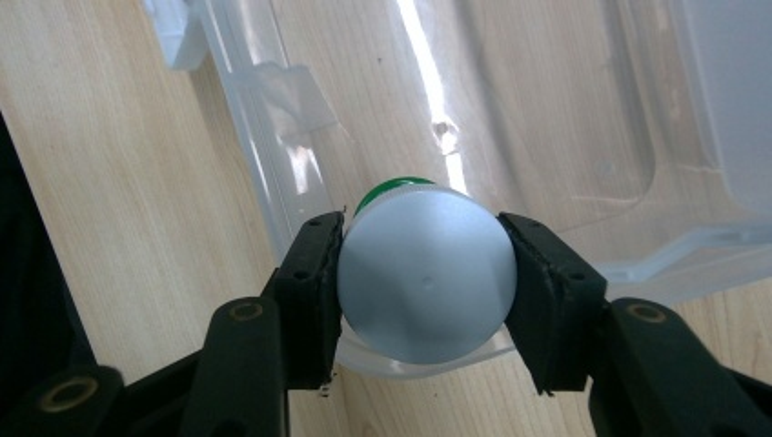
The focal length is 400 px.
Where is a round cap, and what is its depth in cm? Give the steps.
Pixel: (426, 275)
Edge pixels: (427, 186), (427, 363)
Size in pixels = 363 - 186 = 177 px
True size ≈ 3.9 cm
Distance from the camera = focal length · true size / size in pixels = 400 · 3.9 / 177 = 8.8 cm
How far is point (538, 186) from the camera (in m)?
0.214
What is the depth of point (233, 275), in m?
0.216
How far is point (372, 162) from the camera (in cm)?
21.2
